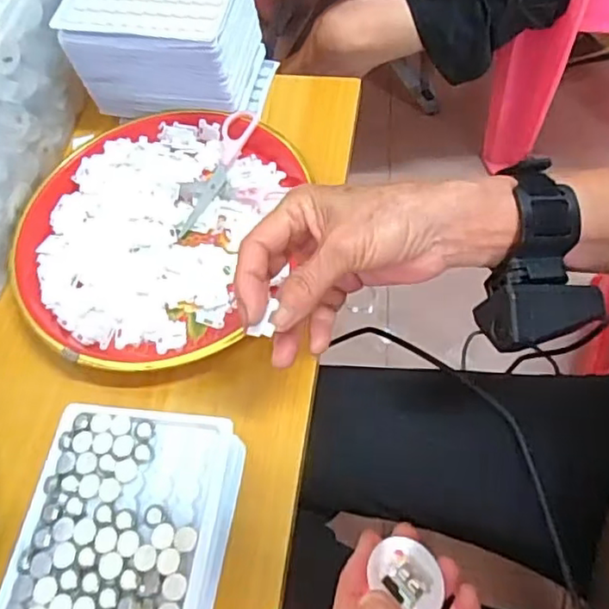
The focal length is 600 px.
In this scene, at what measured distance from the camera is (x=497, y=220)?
312 mm

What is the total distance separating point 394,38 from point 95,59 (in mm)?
430

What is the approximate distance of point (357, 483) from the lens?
428mm

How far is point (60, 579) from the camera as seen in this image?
1.064 feet

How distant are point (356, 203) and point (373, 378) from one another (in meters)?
0.167

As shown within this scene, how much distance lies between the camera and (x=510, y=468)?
1.322 feet

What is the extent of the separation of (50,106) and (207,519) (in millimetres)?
349

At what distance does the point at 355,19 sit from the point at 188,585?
0.646 metres

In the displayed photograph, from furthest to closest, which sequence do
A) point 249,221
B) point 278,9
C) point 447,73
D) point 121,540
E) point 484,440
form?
point 278,9
point 447,73
point 249,221
point 484,440
point 121,540

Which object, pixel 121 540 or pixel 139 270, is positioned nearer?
pixel 121 540

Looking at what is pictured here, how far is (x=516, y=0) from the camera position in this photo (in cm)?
70.8

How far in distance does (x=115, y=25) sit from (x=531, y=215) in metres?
0.327

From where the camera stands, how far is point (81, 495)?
13.41 inches

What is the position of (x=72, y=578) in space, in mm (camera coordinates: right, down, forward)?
(-110, 126, 324)

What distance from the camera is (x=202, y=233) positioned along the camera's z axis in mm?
462

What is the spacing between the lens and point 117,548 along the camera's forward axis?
0.326 meters

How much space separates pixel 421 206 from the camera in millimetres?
301

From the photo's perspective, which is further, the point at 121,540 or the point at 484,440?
the point at 484,440

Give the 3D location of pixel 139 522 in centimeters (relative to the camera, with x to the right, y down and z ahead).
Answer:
(-8.2, 10.5, 33.4)

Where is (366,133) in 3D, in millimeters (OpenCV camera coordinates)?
(120, -329, 1107)

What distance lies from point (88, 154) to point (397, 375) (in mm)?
298

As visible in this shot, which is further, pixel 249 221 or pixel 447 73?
pixel 447 73

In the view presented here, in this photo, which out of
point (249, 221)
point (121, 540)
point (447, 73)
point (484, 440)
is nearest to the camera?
point (121, 540)
